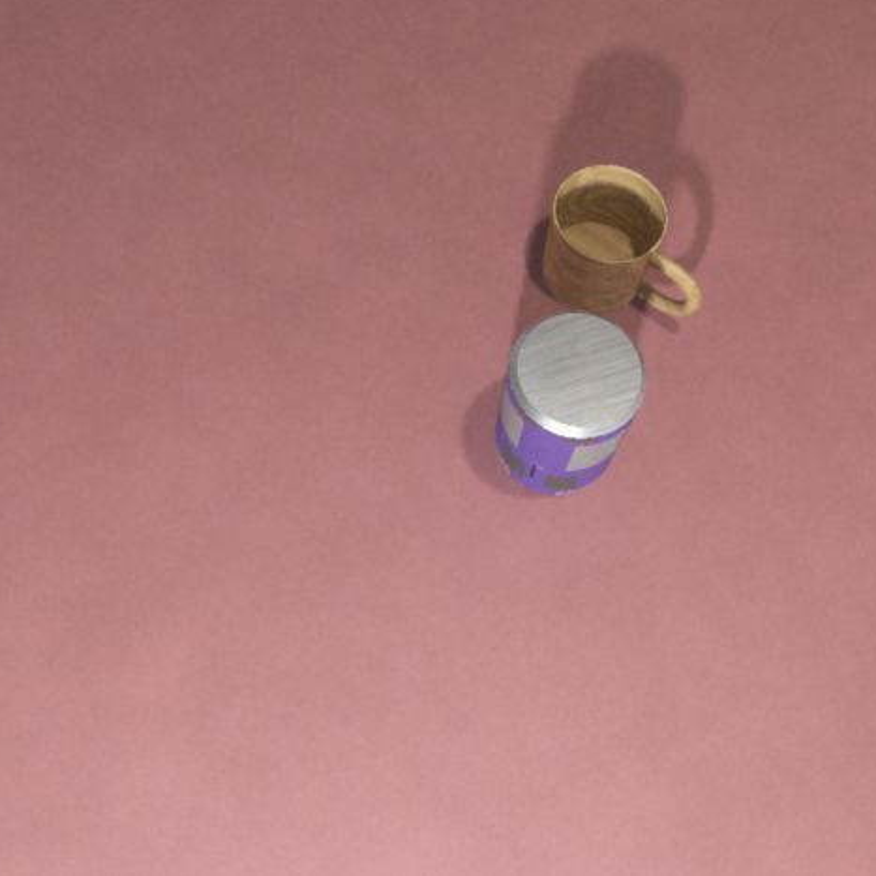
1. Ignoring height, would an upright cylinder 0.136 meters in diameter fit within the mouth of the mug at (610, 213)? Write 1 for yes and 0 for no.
0
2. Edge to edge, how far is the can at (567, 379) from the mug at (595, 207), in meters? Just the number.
0.055
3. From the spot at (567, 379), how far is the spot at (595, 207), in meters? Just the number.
0.188
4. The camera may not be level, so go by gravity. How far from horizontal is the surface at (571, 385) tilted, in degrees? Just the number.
0
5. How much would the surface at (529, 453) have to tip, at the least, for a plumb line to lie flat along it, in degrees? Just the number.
0
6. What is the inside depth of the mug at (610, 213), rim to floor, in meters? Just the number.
0.064
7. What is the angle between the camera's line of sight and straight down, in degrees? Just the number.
20
